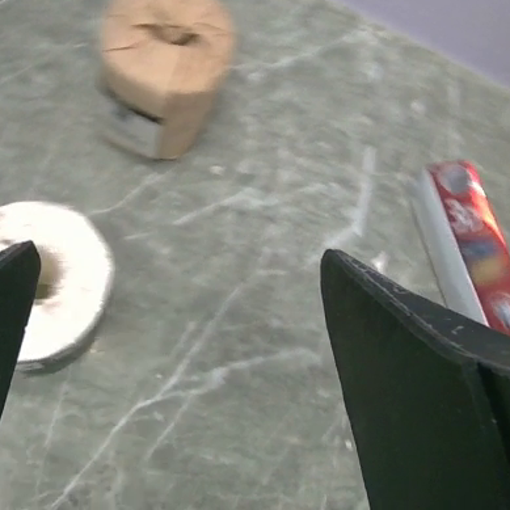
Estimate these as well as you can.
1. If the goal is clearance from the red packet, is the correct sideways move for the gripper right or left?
left
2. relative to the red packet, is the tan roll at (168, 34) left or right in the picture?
left
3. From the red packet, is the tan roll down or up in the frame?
up
